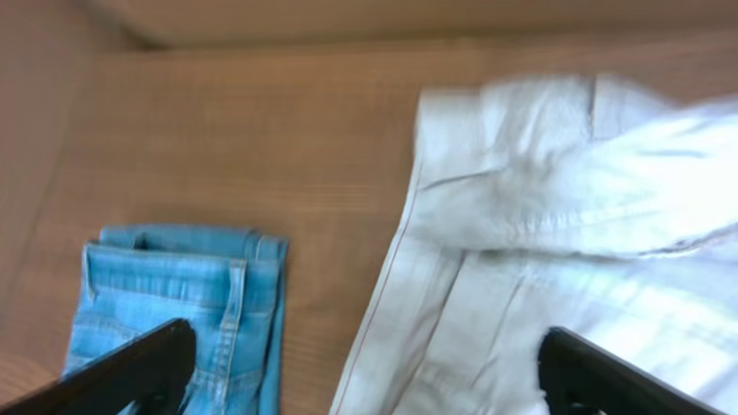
The left-right offset of the jeans at (198, 274) with respect to the end effector is 5.4 inches left.
The axial distance from the jaws to the jeans at (198, 274) is 6.8 inches.
